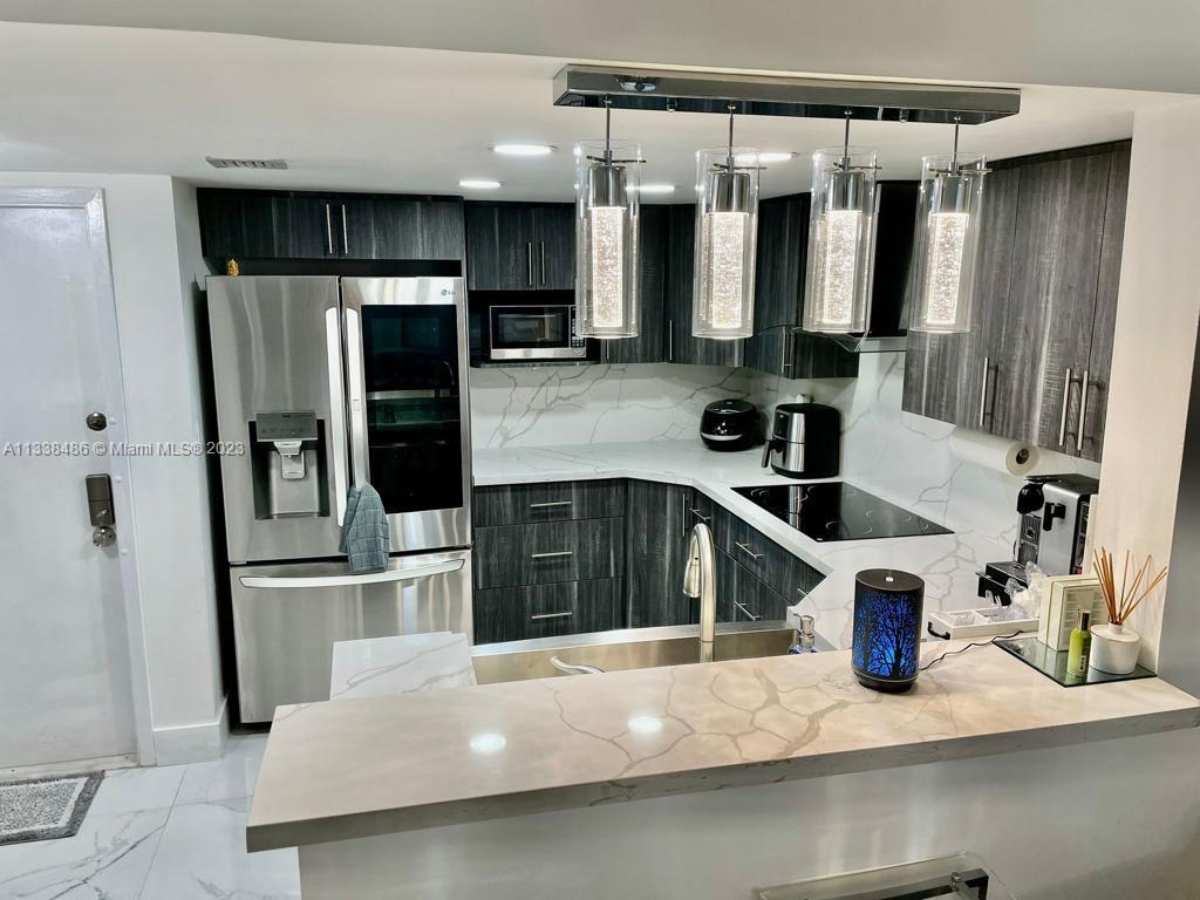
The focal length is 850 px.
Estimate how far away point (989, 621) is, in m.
1.928
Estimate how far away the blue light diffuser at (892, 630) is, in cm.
155.3
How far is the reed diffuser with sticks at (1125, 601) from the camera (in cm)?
171.4
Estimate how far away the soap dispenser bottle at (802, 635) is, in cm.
201.4
